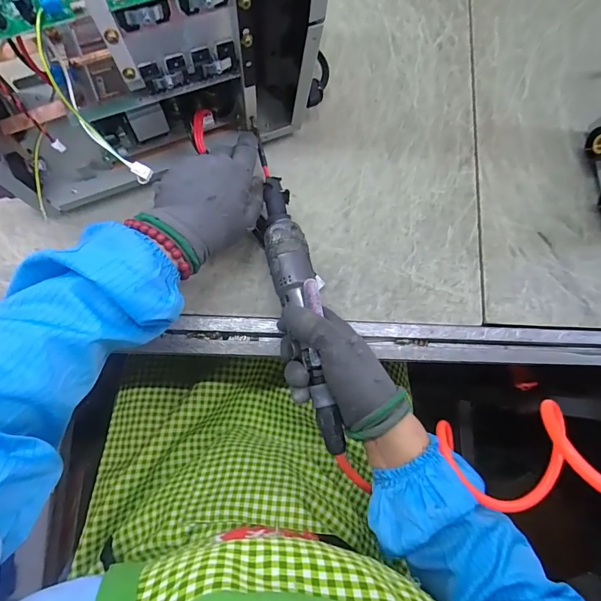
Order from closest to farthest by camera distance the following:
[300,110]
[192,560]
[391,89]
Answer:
1. [192,560]
2. [300,110]
3. [391,89]

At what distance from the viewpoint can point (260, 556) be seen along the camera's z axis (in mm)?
246

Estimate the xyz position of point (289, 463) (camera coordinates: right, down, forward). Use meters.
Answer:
(-0.013, 0.194, 0.469)

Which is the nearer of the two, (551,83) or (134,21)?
(134,21)

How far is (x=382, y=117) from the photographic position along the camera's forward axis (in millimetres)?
478

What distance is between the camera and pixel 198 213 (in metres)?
0.336

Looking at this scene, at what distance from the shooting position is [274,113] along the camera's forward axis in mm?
450

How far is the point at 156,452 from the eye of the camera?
469mm

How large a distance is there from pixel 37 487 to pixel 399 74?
55.2 centimetres

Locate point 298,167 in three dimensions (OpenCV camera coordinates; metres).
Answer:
(-0.003, -0.154, 0.456)

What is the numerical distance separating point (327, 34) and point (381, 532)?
54.4cm

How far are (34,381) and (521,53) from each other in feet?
2.107

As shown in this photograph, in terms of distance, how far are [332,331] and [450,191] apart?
0.852 ft

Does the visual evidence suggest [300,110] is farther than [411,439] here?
Yes

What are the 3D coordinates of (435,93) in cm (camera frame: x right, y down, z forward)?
(16.8, -25.8, 49.1)

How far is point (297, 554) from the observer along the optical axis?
251mm

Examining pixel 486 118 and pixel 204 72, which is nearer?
pixel 204 72

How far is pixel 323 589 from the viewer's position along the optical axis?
229 mm

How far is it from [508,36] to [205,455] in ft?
2.146

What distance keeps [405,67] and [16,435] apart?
54.9cm

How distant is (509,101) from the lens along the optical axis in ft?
1.629

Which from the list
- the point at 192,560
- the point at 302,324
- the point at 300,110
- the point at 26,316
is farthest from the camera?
the point at 300,110

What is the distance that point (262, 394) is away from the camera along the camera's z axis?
55.9 cm
